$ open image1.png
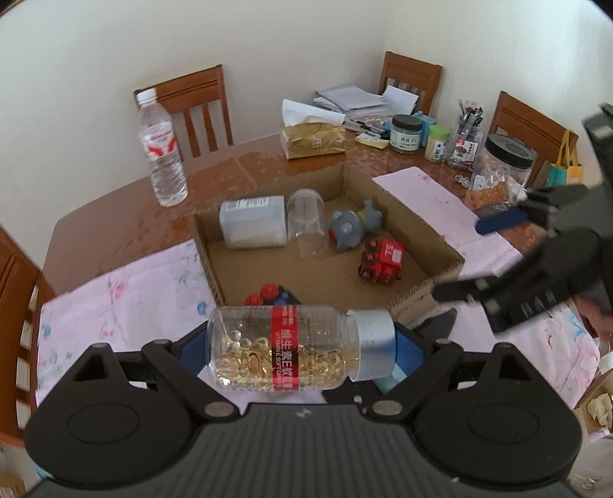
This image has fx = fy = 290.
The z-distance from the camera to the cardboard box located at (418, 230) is 33 cm.
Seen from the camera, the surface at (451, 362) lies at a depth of 8 cm.
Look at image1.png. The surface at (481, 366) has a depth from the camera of 8 cm.
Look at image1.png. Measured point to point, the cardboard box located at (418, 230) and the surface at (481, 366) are 27 cm apart.
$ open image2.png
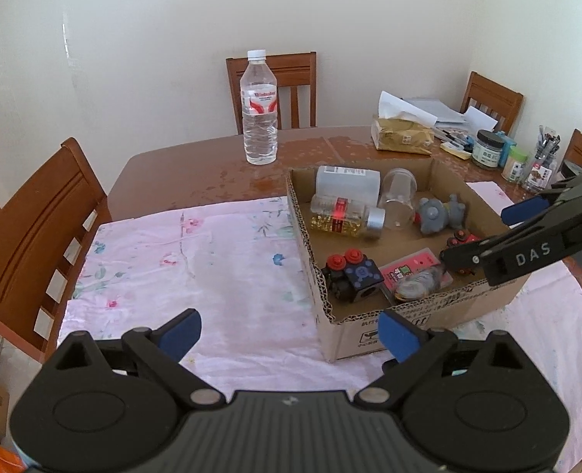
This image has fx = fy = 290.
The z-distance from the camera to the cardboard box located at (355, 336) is 22 cm.
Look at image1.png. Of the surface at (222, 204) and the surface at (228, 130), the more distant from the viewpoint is the surface at (228, 130).
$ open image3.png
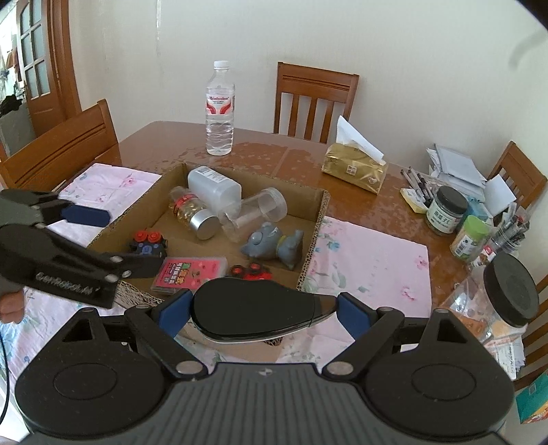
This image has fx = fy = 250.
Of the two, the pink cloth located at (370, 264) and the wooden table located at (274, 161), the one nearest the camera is the pink cloth.
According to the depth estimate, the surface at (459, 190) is 83 cm from the camera.
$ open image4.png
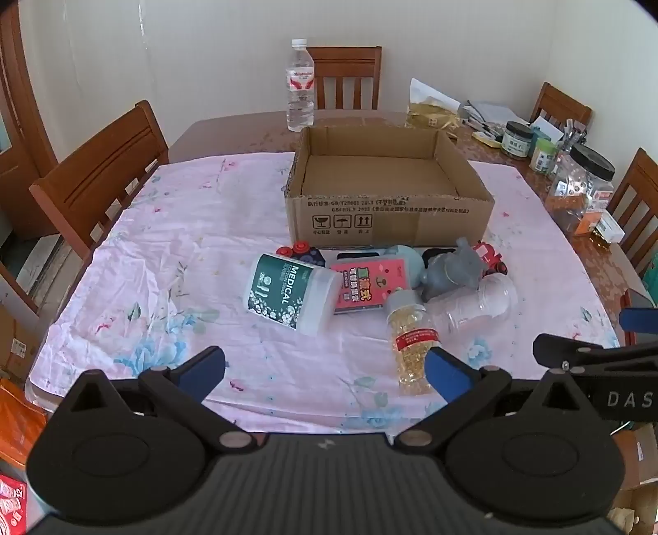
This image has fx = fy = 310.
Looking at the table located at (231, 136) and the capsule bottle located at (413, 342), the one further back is the table.
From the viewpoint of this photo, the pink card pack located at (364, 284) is 31 cm away.
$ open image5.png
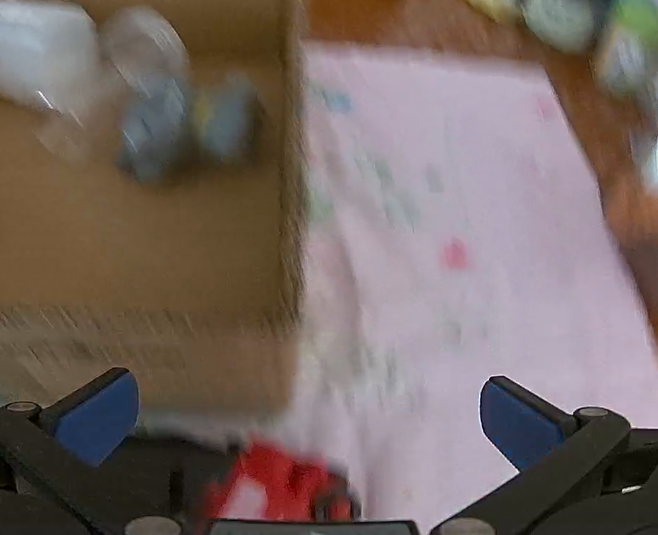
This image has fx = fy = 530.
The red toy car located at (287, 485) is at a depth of 17 cm.
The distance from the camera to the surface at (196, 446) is 19 cm.
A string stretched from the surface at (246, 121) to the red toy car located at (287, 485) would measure 16 cm.
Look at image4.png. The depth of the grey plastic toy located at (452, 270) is 28 cm.
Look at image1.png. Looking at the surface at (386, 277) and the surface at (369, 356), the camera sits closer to the surface at (369, 356).
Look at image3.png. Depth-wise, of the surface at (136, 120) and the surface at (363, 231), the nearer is the surface at (363, 231).
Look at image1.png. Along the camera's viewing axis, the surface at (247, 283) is 35 cm out.
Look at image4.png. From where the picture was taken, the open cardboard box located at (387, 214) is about 34 cm away.
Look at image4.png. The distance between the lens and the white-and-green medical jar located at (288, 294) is 27 cm.
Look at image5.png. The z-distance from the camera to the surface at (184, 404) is 19 cm.
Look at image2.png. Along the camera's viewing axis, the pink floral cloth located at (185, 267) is 34 cm out.
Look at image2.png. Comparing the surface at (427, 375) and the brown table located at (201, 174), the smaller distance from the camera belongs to the surface at (427, 375).
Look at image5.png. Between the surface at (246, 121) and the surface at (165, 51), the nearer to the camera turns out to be the surface at (246, 121).
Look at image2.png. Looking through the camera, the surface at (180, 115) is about 115 cm away.
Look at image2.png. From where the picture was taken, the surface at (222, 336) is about 27 cm away.
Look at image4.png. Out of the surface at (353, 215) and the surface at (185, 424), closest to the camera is the surface at (185, 424).
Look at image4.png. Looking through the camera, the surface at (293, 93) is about 58 cm away.
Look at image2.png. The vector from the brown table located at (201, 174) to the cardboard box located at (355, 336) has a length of 43 cm.
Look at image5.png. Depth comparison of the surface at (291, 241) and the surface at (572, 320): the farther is the surface at (572, 320).
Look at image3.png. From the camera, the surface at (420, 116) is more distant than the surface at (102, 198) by 56 cm.
